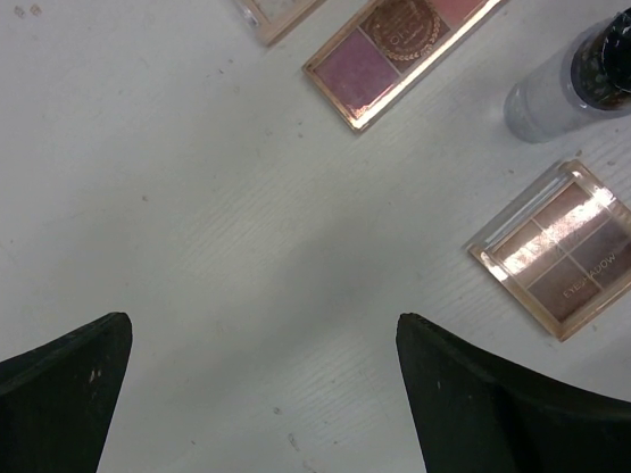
Starting at the brown palette seen at column 561, row 248 and applying the offset to the multicoloured palette seen at column 393, row 41 twice, on which side of the multicoloured palette seen at column 393, row 41 do you land, right or left?
[A] left [B] right
-> A
If a depth image from this camera shows near things brighter, would the brown palette seen at column 561, row 248 appear darker than the bottle seen at column 586, row 85?
[A] yes [B] no
-> A
Which of the bottle seen at column 586, row 85 or the multicoloured palette seen at column 393, row 41 would come nearer the other if slid rightward in the camera's view?
[A] the bottle [B] the multicoloured palette
-> B
Using the usual image convention with the origin at the top-left corner, which has a greater row index: the brown palette seen at column 561, row 248 or the bottle seen at column 586, row 85?
[A] the brown palette [B] the bottle
-> A
Which fits the blank to make this false, farther from or closer to: 'the brown palette seen at column 561, row 248 is ___ the camera than the bottle seen at column 586, row 85'?
[A] closer to [B] farther from
-> A
Does hugging the right side of the frame give less or more clearance from the brown palette seen at column 561, row 248 than hugging the left side?
[A] less [B] more
-> A
